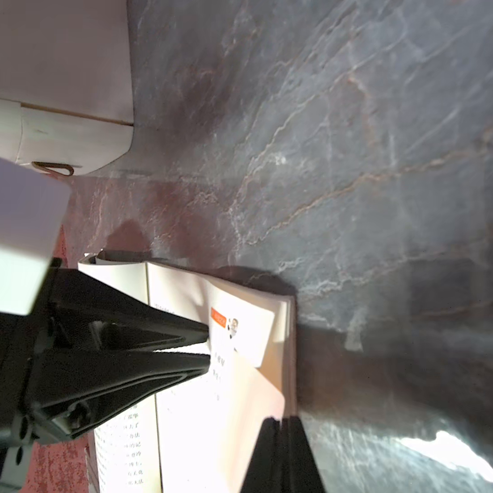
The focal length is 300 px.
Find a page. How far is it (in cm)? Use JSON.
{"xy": [126, 437], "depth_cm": 26.9}
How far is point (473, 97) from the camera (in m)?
0.081
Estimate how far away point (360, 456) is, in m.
0.120
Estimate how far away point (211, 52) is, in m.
0.170
